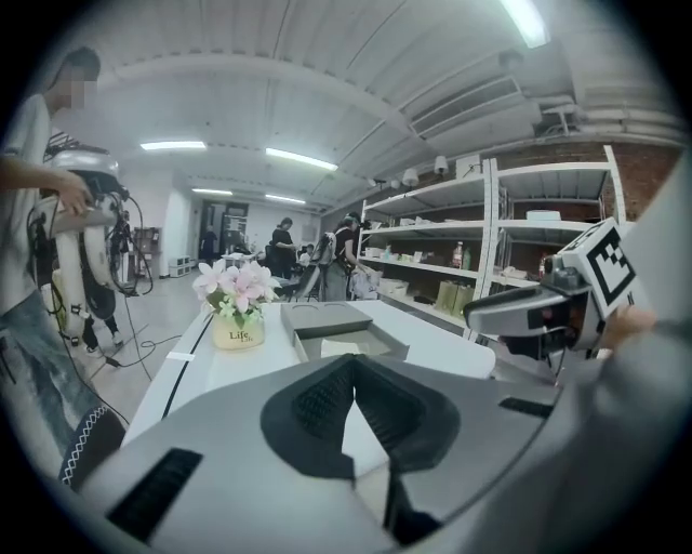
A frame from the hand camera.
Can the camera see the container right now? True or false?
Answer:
True.
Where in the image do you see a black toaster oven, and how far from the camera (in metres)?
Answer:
No black toaster oven in this image.
